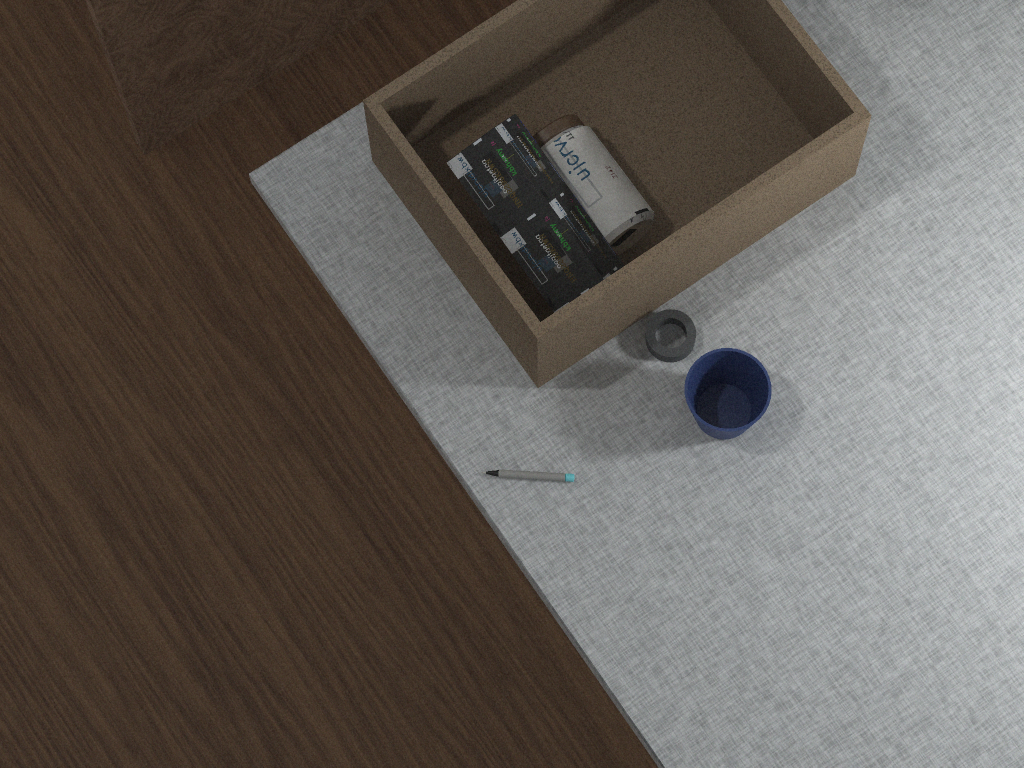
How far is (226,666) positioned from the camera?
377.7 cm

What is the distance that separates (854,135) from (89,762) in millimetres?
1298

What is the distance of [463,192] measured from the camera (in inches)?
125.82

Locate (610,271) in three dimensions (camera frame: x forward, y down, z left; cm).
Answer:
(306.7, -11.2, -9.8)

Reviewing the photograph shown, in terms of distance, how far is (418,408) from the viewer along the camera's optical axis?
313.4 centimetres

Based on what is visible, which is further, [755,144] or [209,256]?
[209,256]

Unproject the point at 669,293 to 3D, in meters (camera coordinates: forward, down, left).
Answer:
(3.141, -0.092, -0.160)

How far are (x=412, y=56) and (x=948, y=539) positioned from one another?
1217 mm

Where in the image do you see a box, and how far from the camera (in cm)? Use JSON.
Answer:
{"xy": [535, 213], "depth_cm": 304.5}

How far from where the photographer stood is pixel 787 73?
3.15m

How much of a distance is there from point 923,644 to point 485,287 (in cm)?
55.9

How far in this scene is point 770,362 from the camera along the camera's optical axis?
3144 mm

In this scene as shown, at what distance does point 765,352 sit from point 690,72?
1.027 feet

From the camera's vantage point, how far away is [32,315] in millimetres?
3906

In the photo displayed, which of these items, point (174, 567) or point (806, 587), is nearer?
point (806, 587)

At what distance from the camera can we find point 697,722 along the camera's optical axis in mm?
3040

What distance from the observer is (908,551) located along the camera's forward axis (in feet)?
10.13
